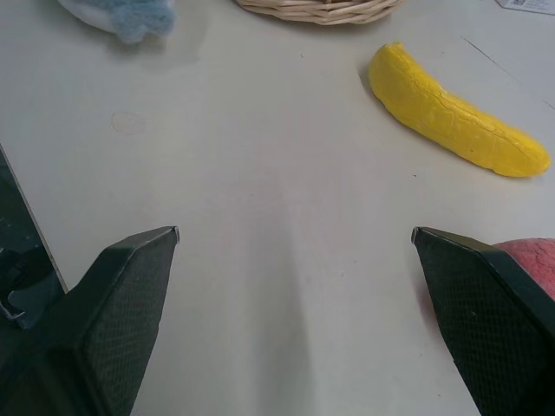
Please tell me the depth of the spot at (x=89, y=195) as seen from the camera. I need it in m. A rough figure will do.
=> 0.18
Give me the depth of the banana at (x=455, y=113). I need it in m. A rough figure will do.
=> 0.23
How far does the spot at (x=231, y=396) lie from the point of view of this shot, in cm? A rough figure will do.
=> 14
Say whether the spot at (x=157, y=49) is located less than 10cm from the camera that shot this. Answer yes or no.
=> No.
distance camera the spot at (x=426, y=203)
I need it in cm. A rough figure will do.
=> 22
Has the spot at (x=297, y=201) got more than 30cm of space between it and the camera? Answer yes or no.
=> No.
